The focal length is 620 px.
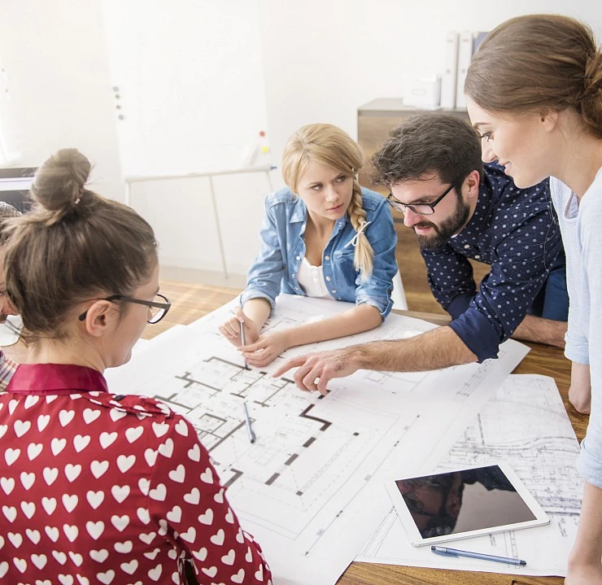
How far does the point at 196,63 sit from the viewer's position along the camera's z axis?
3045 millimetres

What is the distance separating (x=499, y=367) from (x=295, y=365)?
44 centimetres

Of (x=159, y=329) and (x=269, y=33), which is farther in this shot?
(x=269, y=33)

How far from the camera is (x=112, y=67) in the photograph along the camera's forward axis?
124 inches

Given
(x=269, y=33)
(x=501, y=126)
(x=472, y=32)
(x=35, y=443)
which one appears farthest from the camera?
(x=269, y=33)

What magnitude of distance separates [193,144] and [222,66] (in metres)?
0.42

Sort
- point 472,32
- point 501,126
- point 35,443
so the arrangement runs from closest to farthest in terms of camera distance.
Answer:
point 35,443 < point 501,126 < point 472,32

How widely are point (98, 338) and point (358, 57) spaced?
2682mm

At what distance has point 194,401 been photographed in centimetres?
126

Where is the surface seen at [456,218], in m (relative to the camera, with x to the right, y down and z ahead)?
(0.37, -0.18, 1.48)

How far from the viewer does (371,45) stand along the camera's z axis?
3.04 metres

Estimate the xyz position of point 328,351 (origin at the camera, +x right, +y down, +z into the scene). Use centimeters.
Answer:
(6, 13, 134)

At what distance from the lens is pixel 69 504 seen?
2.24ft

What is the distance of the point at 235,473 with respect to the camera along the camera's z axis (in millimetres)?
1044

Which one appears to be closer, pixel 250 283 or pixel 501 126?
pixel 501 126

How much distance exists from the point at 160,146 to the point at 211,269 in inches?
40.4

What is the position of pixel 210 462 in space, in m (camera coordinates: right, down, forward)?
(-0.11, 0.20, 0.73)

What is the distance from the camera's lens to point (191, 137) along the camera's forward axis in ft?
10.5

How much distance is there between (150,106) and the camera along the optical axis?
3164 mm

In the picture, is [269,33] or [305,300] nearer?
[305,300]

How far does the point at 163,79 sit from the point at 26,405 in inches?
106

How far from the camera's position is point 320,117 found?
10.9 feet

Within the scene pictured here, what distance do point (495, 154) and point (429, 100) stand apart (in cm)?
185
